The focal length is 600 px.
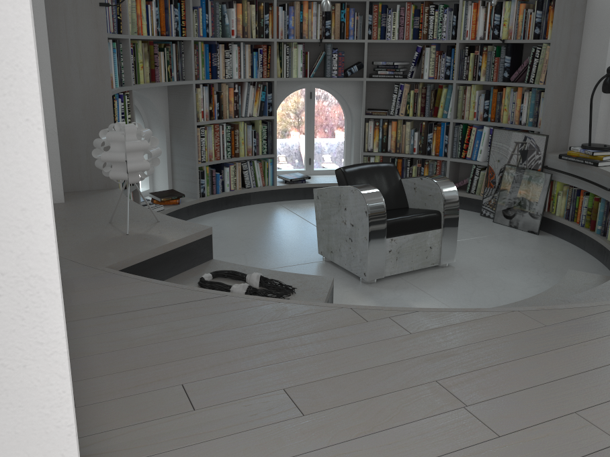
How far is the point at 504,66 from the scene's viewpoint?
218 inches

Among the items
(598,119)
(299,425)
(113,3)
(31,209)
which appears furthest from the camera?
(598,119)

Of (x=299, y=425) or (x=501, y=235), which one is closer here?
(x=299, y=425)

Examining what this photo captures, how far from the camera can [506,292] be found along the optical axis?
13.2ft

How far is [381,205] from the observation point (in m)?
4.03

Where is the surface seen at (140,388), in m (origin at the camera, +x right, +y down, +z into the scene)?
(-0.44, 0.43, 1.60)

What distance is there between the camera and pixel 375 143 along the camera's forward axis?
628 cm

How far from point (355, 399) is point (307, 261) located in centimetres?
301

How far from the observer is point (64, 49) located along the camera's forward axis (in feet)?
11.4

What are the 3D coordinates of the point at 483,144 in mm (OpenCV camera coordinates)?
(1734, -817, 5800)

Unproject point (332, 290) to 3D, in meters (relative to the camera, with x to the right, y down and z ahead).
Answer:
(0.13, 0.29, 2.85)

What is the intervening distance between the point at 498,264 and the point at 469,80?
6.88ft

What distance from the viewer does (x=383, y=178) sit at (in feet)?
15.2

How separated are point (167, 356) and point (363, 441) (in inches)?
26.3

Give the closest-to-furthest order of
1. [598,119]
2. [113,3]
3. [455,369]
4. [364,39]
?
[455,369] < [113,3] < [598,119] < [364,39]

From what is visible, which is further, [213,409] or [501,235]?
[501,235]

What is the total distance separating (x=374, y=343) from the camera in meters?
1.86

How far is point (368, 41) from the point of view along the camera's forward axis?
235 inches

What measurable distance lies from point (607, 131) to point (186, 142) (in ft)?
12.4

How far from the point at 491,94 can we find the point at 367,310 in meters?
4.23

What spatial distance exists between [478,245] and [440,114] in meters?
1.67

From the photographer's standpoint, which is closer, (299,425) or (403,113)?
(299,425)

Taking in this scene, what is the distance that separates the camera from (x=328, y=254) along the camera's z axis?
177 inches
